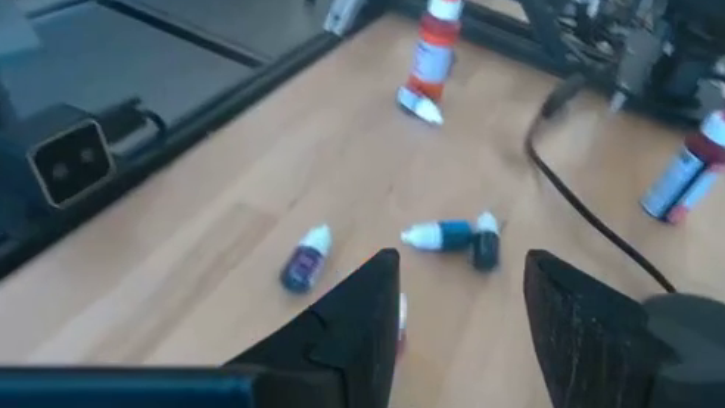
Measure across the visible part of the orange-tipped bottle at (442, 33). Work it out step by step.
True size ≈ 3.2 cm
Edge pixels: (422, 28), (457, 37)
Size in the image = √((457 − 422)² + (37 − 28)²) = 36 px
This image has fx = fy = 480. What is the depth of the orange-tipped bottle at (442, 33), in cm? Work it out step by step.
Depth = focal length × true size / size in the image = 480 × 3.2 / 36 = 42.7 cm
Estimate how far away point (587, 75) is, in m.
0.537
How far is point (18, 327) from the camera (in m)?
0.234
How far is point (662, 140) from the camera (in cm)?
50.1
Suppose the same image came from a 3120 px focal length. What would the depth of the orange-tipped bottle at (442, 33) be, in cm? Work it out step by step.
Depth = focal length × true size / size in the image = 3120 × 3.2 / 36 = 277.3 cm
